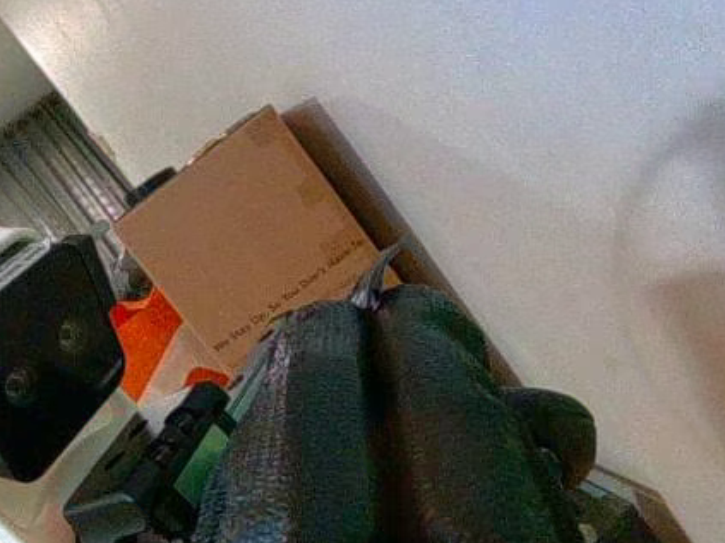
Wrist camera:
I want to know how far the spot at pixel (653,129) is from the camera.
It's 29.7 cm away.
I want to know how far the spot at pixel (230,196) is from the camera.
It's 62.4 cm away.
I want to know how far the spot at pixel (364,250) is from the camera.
It's 63.8 cm away.
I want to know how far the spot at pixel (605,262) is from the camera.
It's 39.8 cm away.
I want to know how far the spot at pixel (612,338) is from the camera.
It's 44.6 cm away.
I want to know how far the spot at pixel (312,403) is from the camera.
It's 6.7 cm away.
